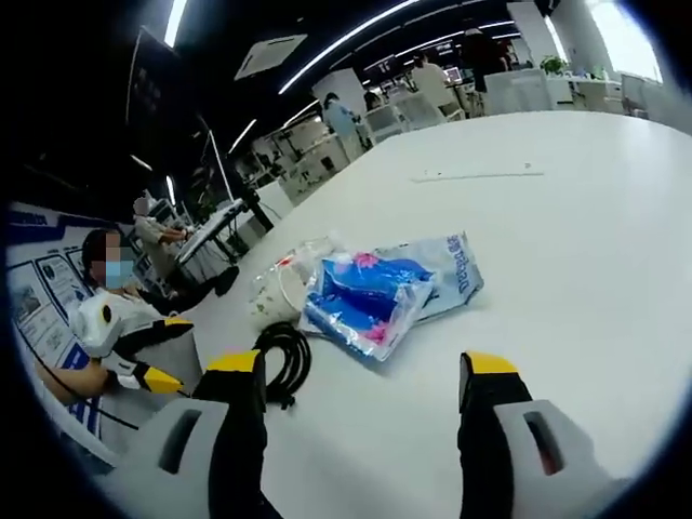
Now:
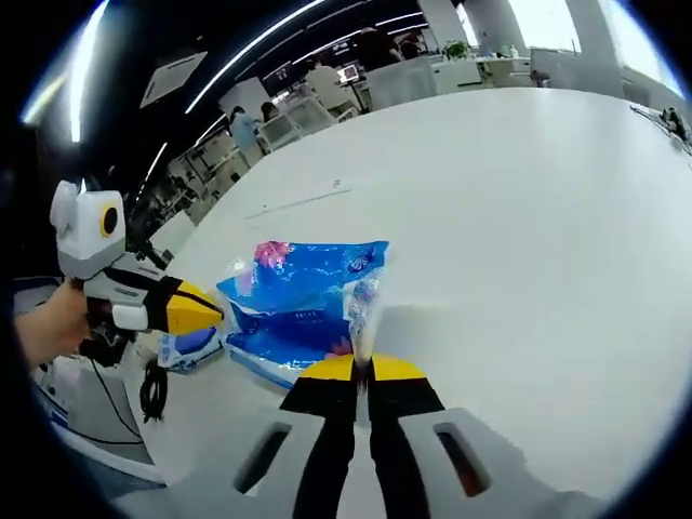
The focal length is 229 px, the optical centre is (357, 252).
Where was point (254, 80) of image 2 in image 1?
[349, 71]
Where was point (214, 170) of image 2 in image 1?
[303, 152]
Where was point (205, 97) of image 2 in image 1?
[300, 81]
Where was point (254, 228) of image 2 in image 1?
[436, 191]
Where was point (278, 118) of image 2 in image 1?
[382, 108]
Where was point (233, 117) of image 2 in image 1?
[327, 103]
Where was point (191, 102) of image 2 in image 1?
[286, 83]
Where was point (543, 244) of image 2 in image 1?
out of view
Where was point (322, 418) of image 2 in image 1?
on the gripper
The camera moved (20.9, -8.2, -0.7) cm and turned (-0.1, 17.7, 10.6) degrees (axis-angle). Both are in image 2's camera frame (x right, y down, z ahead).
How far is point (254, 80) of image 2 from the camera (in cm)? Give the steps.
Match in image 1: (349, 71)
Lens distortion: too large to triangulate
Estimated depth ≈ 418.8 cm
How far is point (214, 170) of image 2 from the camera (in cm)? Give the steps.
Match in image 1: (303, 152)
Lens distortion: too large to triangulate
Estimated depth ≈ 435.1 cm
